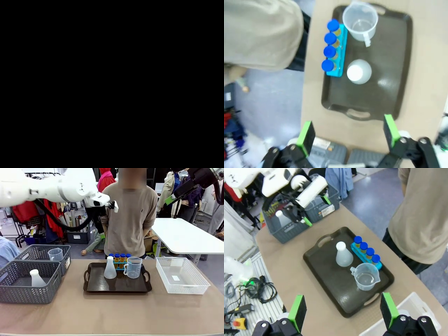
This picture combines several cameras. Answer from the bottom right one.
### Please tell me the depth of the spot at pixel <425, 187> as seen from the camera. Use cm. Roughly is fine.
I'd estimate 40 cm.

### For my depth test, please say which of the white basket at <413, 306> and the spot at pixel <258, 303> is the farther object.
My answer is the spot at pixel <258, 303>.

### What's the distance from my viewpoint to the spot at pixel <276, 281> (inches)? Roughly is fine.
Somewhere near 28 in.

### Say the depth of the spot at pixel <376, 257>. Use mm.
About 550 mm.

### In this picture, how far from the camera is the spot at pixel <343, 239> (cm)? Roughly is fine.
Depth: 75 cm.

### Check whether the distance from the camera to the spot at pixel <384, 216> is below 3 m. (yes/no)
Yes.

